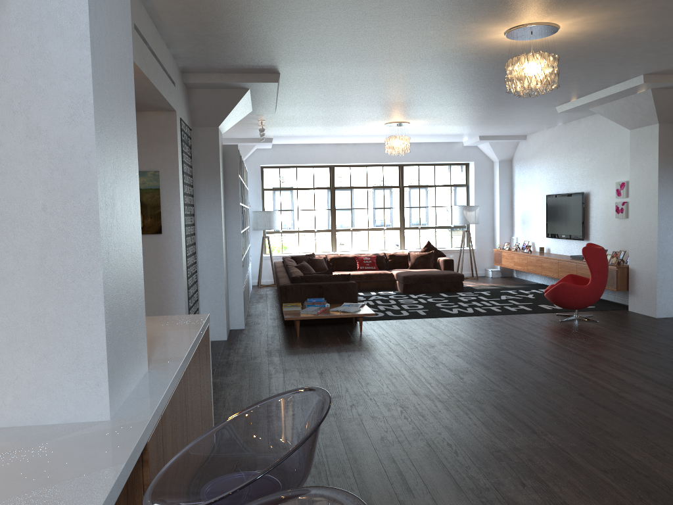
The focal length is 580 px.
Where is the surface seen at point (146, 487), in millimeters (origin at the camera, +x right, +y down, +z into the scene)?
(-585, 722, 1791)

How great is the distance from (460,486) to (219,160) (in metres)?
4.88

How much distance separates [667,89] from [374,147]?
6.40m

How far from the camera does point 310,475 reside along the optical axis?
10.9 feet

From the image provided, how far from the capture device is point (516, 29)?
4827 mm

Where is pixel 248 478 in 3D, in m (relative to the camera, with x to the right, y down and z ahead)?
(-0.24, 0.61, 1.57)

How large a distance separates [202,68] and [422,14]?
247cm

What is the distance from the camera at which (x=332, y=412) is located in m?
4.37

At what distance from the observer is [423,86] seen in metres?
7.04

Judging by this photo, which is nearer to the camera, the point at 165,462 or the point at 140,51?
the point at 165,462

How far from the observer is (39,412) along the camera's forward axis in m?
1.80

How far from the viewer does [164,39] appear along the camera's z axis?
16.1 ft

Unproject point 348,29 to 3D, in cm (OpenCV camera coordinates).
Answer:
(10, -183, 477)

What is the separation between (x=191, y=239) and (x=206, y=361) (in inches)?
119

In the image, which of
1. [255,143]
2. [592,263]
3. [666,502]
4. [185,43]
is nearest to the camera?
[666,502]

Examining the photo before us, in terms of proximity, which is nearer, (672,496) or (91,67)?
(91,67)

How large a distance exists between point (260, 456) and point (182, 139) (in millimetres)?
4710

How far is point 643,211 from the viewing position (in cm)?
790

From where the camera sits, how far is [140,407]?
6.38 ft

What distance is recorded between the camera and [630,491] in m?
3.04

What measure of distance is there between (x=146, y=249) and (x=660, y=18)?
4905 mm

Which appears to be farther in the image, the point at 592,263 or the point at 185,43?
the point at 592,263

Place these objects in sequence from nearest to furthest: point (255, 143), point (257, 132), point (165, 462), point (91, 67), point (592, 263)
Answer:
point (91, 67), point (165, 462), point (592, 263), point (257, 132), point (255, 143)
